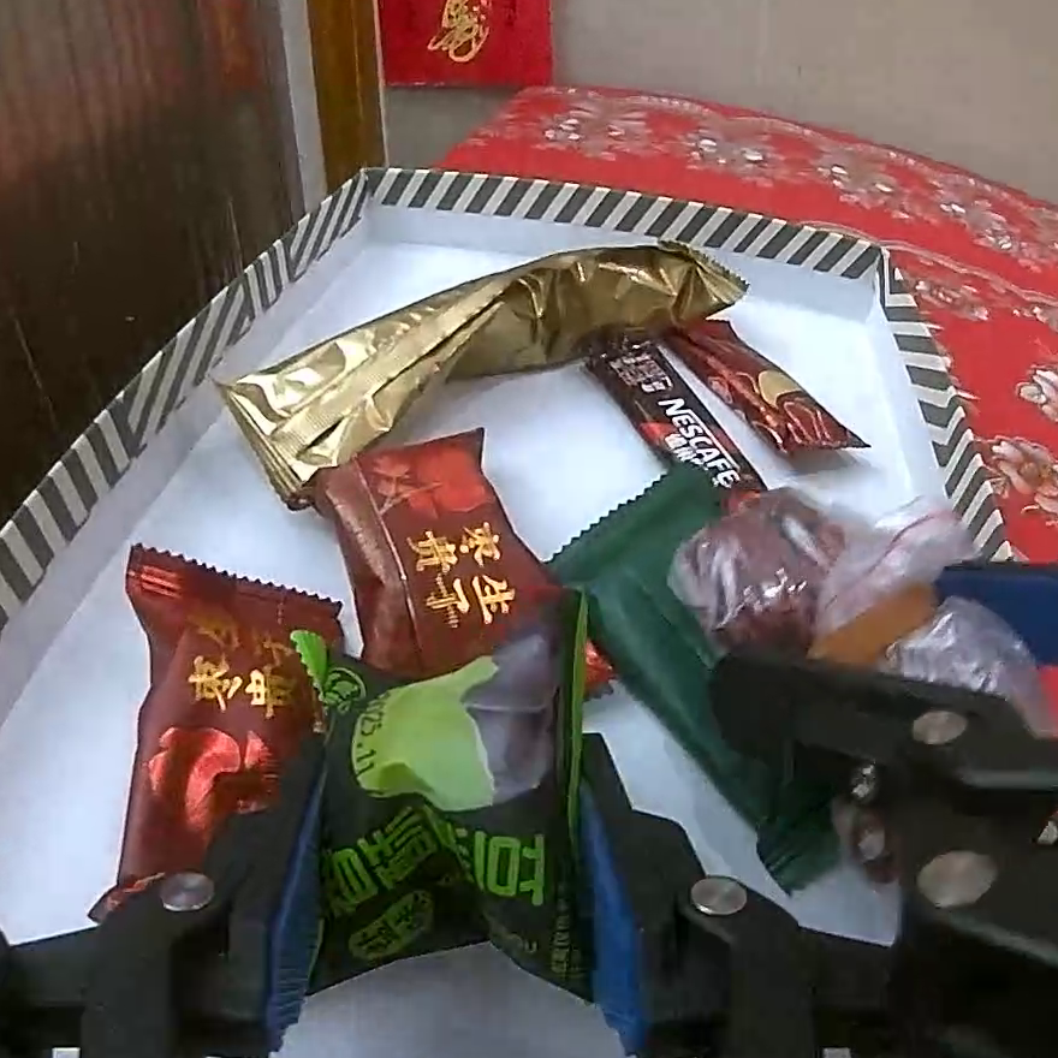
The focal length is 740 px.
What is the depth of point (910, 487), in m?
0.197
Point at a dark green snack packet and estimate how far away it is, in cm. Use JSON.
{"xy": [449, 806], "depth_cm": 8.9}
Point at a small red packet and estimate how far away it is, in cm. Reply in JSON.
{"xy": [227, 708], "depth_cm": 12.1}
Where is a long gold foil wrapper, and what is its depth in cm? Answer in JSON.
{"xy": [321, 404], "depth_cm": 19.2}
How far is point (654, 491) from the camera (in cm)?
18.0
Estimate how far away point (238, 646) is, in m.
0.133
